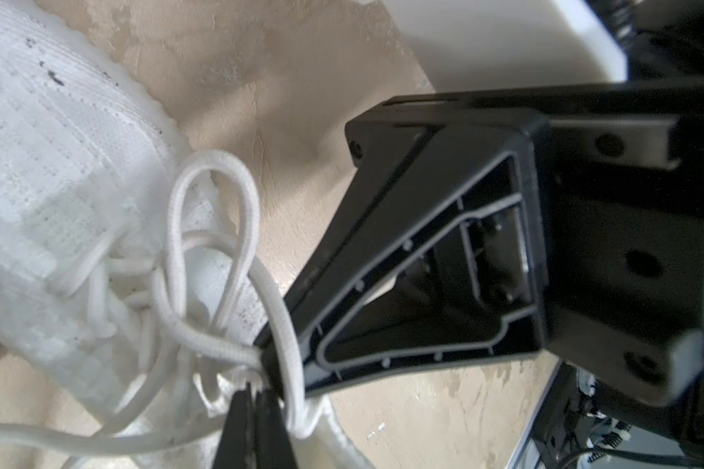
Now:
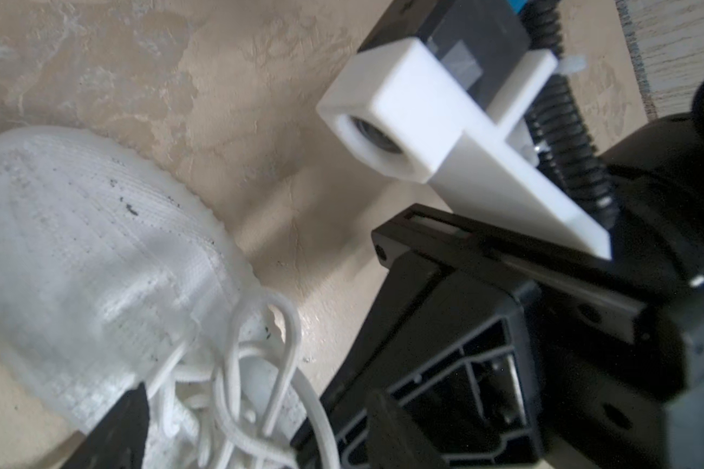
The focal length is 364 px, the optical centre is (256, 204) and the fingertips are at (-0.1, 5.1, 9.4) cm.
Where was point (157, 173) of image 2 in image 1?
[91, 47]
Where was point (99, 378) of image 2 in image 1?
[9, 264]
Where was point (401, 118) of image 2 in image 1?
out of view
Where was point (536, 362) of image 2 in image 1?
[544, 221]
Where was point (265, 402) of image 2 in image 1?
[217, 298]
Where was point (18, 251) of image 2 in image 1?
out of view
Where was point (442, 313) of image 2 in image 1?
[436, 165]
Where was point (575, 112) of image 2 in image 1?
out of view
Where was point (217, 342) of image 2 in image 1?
[159, 230]
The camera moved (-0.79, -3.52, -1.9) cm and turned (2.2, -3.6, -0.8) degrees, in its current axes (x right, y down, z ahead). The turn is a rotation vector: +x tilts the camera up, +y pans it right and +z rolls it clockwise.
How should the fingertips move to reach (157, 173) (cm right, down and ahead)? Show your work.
In image 1: (91, 47)
Lens distortion: small
Without the rotation = (91, 47) rotated by (-2.2, 3.6, 0.8) degrees = (122, 65)
Disparity in y = 65 − 173 = -108 px
Pixels from centre = 65 − 204 = -139 px
Depth = (focal length × move down − pixels from centre × move ahead) / disparity = (364 × (-3.52) − (-139) × (-1.9)) / (-108) = (-1281.28 − 264.1) / (-108) = -1545.38 / (-108) = 14.3 cm
Right of the camera = (x − centre x) × depth / focal length = (157 − 256) × 14.3 / 364 = -3.9 cm
Down from the camera = (y − centre y) × depth / focal length = (173 − 204) × 14.3 / 364 = -1.2 cm
Offset = (right, down, depth) − fingertips = (-3.9, -1.2, 14.3) − (-0.1, 5.1, 9.4) = (-3.8, -6.3, 4.9) cm
If I closed now, would that point be between the fingertips? no
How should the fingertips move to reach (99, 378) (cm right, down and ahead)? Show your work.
In image 1: (9, 264)
Lens distortion: small
Without the rotation = (9, 264) rotated by (-2.2, 3.6, 0.8) degrees = (39, 273)
Disparity in y = 273 − 378 = -105 px
Pixels from centre = 273 − 204 = 69 px
Depth = (focal length × move down − pixels from centre × move ahead) / disparity = (364 × (-3.52) − 69 × (-1.9)) / (-105) = (-1281.28 − (-131.1)) / (-105) = -1150.18 / (-105) = 11.0 cm
Right of the camera ≈ -4.7 cm
Down from the camera ≈ 4.9 cm
Offset = (right, down, depth) − fingertips = (-4.7, 4.9, 11.0) − (-0.1, 5.1, 9.4) = (-4.6, -0.2, 1.6) cm
If I closed now, would that point be between the fingertips? no
